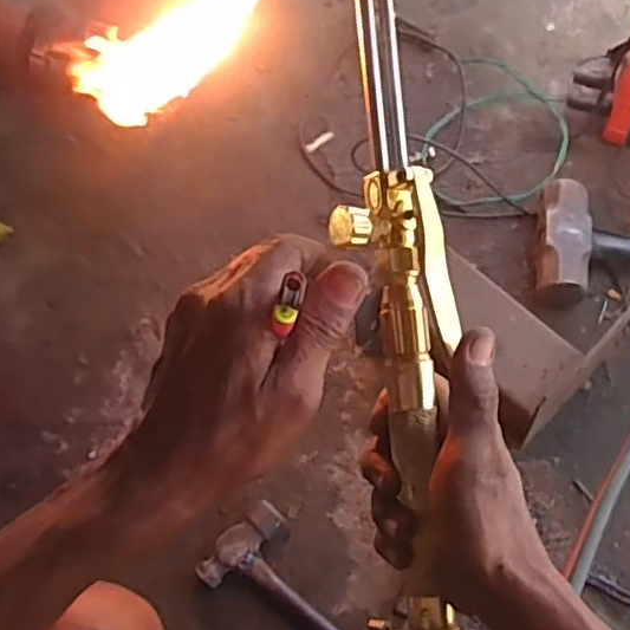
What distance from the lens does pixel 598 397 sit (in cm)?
80.1

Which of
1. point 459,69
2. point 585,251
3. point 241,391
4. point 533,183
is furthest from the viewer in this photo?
point 459,69

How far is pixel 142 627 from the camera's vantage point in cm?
43.3

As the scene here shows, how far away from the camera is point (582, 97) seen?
3.373 ft

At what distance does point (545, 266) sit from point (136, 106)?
19.40 inches

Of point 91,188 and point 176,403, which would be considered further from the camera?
point 91,188

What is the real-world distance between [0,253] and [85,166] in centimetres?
16.6

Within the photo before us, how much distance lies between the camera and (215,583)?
2.401 ft

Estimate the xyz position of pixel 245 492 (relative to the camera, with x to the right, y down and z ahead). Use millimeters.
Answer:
(-76, 198, 784)

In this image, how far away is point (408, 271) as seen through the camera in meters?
0.375

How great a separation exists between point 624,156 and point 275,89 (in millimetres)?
512

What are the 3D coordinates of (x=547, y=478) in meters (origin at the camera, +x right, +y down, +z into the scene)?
(0.258, 0.181, 0.750)

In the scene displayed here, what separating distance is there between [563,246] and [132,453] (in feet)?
2.154

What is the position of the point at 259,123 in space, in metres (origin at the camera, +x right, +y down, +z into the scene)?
(-0.076, -0.272, 1.074)

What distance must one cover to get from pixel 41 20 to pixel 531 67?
72.7 centimetres

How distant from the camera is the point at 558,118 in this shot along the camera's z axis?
0.990 m

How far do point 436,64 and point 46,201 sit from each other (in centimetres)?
58.7

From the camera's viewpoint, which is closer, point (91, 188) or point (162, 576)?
point (162, 576)

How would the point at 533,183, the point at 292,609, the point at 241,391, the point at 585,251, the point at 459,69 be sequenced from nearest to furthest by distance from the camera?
the point at 241,391 → the point at 292,609 → the point at 585,251 → the point at 533,183 → the point at 459,69

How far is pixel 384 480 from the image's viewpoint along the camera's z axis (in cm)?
37.1

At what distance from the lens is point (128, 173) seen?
105.7 cm

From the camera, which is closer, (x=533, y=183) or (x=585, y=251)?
(x=585, y=251)

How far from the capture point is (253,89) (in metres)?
1.094
